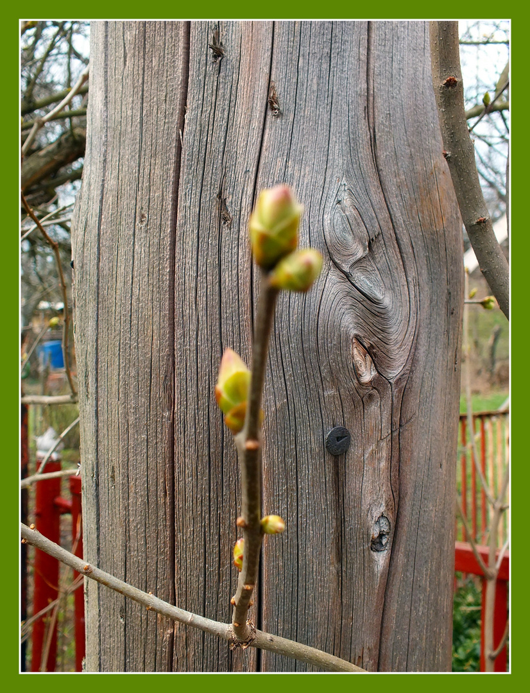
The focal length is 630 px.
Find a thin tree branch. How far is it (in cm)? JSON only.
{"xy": [251, 465], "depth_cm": 15.1}
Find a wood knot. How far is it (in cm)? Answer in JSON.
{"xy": [363, 364], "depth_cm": 29.0}
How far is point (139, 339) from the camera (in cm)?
30.0
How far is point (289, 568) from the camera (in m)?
0.291
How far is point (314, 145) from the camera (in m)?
0.294
